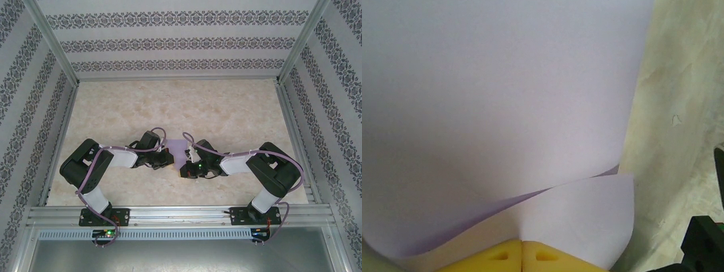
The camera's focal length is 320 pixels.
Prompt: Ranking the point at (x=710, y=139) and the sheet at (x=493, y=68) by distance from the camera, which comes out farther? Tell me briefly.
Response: The point at (x=710, y=139), I'd say.

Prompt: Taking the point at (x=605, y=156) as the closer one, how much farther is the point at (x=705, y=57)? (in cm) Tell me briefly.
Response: Something like 6.4 cm.

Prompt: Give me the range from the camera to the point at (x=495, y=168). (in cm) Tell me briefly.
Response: About 7.8 cm from the camera.

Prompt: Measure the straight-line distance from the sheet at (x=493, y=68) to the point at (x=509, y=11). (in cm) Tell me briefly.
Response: 1.3 cm

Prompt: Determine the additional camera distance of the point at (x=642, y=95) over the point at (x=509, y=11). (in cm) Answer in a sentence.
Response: It's 6.5 cm deeper.

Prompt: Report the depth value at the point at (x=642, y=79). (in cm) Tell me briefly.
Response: About 13.0 cm.

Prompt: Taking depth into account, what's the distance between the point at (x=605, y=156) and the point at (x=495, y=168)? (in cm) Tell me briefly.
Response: 5.7 cm

